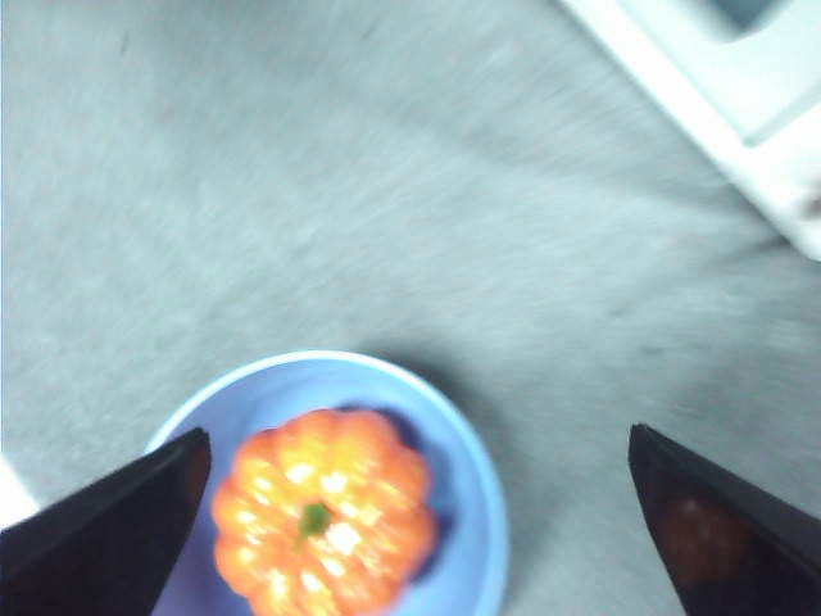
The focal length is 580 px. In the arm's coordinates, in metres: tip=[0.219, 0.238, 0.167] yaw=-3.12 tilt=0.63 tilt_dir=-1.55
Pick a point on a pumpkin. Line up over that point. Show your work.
Pumpkin: pixel (326, 525)
Going straight down, the gripper lands at: (420, 451)
Gap right in the image ~ -0.033 m
Gap up in the image ~ -0.025 m
Image right, in the arm's axes = (cos(yaw), sin(yaw)) = (cos(-3.12), sin(-3.12)) = (-1.000, -0.022)
Image up, in the arm's axes = (-sin(yaw), cos(yaw)) = (0.022, -1.000)
Move = gap right * image right + gap up * image up = -0.033 * (-1.000, -0.022) + (-0.025) * (0.022, -1.000) = (0.032, 0.026) m
Target = tip + move = (0.219, 0.238) + (0.032, 0.026) = (0.251, 0.264) m
Length of the move = sqrt(0.032**2 + 0.026**2) = 0.041 m
Already lined up (within 0.02 m)? 0.041 >= 0.02, so no
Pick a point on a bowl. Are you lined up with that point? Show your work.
Bowl: pixel (272, 390)
Going straight down, the gripper lands at: (420, 451)
Gap right in the image ~ -0.059 m
Gap up in the image ~ 0.022 m
Image right, in the arm's axes = (cos(yaw), sin(yaw)) = (cos(-3.12), sin(-3.12)) = (-1.000, -0.022)
Image up, in the arm's axes = (-sin(yaw), cos(yaw)) = (0.022, -1.000)
Move = gap right * image right + gap up * image up = -0.059 * (-1.000, -0.022) + 0.022 * (0.022, -1.000) = (0.059, -0.021) m
Target = tip + move = (0.219, 0.238) + (0.059, -0.021) = (0.278, 0.217) m
Length of the move = sqrt(0.059**2 + (-0.021)**2) = 0.063 m
Lined up (within 0.02 m)? 0.063 >= 0.02, so no
